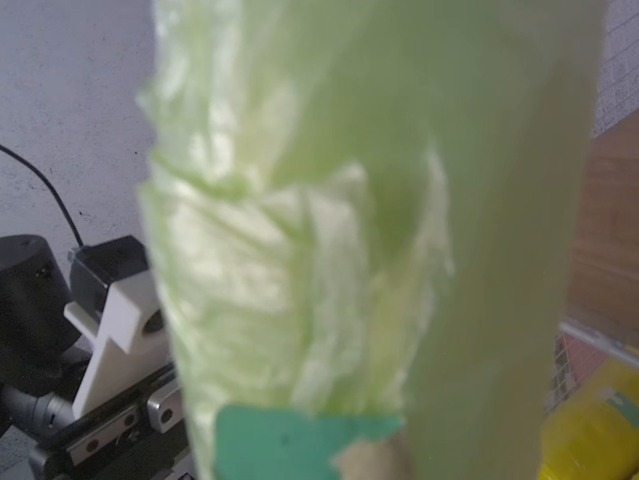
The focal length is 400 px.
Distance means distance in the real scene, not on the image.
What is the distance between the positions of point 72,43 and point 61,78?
4.3 centimetres

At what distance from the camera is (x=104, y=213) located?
0.617 metres

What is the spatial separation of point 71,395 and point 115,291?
9.0 centimetres

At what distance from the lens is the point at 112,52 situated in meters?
0.575

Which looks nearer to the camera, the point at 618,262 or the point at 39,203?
the point at 618,262

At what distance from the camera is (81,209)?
1.998ft

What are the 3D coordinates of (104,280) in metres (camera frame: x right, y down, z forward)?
(-0.090, 0.017, 0.182)

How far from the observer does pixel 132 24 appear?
1.883 ft

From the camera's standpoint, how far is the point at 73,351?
25.3 cm

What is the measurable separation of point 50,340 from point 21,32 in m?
0.469

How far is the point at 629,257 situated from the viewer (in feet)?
0.443

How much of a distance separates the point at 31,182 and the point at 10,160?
0.106 feet

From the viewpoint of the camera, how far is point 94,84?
22.72 inches

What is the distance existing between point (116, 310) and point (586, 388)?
26.6 cm

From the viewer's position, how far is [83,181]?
1.972 feet

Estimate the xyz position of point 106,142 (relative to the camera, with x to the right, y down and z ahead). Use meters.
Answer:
(-0.286, -0.121, 0.597)

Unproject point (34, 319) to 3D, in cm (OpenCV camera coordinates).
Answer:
(-15.1, 4.1, 23.3)

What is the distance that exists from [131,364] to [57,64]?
1.635ft

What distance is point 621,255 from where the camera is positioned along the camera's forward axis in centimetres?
13.8
